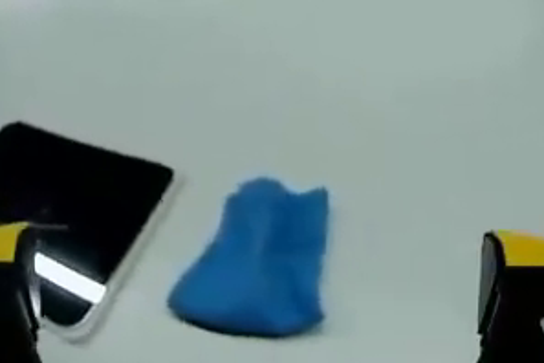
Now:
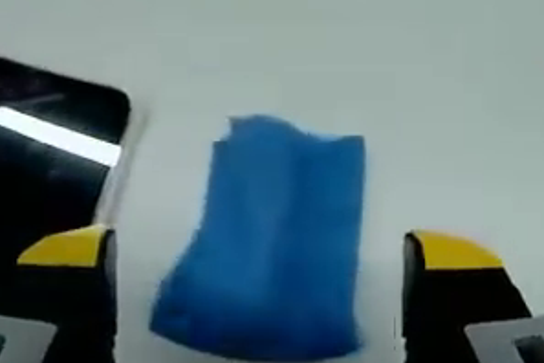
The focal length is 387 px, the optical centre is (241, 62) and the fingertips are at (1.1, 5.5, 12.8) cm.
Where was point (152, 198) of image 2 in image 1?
[180, 231]
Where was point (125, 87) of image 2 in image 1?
[169, 163]
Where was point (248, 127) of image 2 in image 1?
[252, 185]
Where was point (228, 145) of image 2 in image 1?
[236, 197]
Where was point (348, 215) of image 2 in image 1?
[316, 240]
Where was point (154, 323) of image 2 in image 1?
[167, 308]
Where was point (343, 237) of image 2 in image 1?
[311, 250]
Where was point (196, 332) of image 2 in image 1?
[198, 314]
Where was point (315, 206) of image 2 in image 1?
[293, 230]
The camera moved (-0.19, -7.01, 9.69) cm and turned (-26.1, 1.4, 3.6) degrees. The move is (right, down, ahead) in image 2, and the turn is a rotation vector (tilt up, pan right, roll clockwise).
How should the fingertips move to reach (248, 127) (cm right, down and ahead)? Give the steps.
In image 1: (252, 185)
Lens distortion: small
Corrected for the turn = (252, 185) rotated by (26.1, -1.4, -3.6) degrees = (244, 4)
Shift in y = 4 - 127 = -123 px
Pixels from centre = 4 - 62 = -58 px
Depth = (focal length * move down - pixels from centre * move ahead) / shift = (387 * (-7.01) - (-58) * 9.69) / (-123) = (-2712.87 - (-562.02)) / (-123) = -2150.85 / (-123) = 17.5 cm
Right of the camera = (x - centre x) * depth / focal length = (248 - 241) * 17.5 / 387 = 0.3 cm
Down from the camera = (y - centre y) * depth / focal length = (127 - 62) * 17.5 / 387 = 2.9 cm
Offset = (right, down, depth) - fingertips = (0.3, 2.9, 17.5) - (1.1, 5.5, 12.8) = (-0.8, -2.6, 4.7) cm
If I closed now, would that point be between the fingertips? no
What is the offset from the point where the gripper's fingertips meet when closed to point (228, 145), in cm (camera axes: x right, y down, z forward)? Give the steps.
In image 1: (236, 197)
Lens distortion: small
Corrected for the turn = (236, 197) rotated by (26.1, -1.4, -3.6) degrees = (229, 16)
Shift in y = 16 - 145 = -129 px
Pixels from centre = 16 - 62 = -46 px
Depth = (focal length * move down - pixels from centre * move ahead) / shift = (387 * (-7.01) - (-46) * 9.69) / (-129) = (-2712.87 - (-445.74)) / (-129) = -2267.13 / (-129) = 17.6 cm
Right of the camera = (x - centre x) * depth / focal length = (228 - 241) * 17.6 / 387 = -0.6 cm
Down from the camera = (y - centre y) * depth / focal length = (145 - 62) * 17.6 / 387 = 3.8 cm
Offset = (right, down, depth) - fingertips = (-0.6, 3.8, 17.6) - (1.1, 5.5, 12.8) = (-1.7, -1.7, 4.8) cm
If I closed now, would that point be between the fingertips? no
